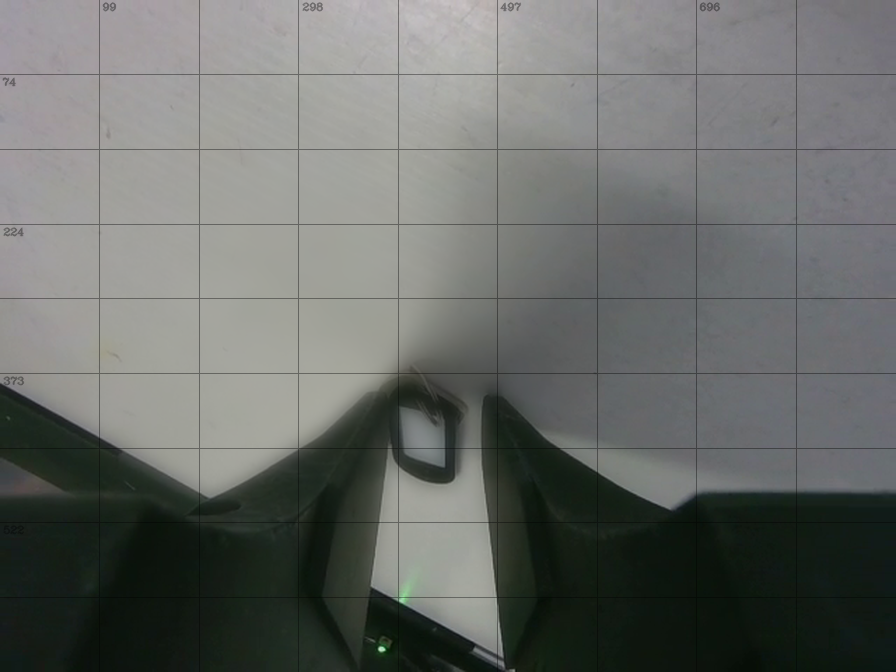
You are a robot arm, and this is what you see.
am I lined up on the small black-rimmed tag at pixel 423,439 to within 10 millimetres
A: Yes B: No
B
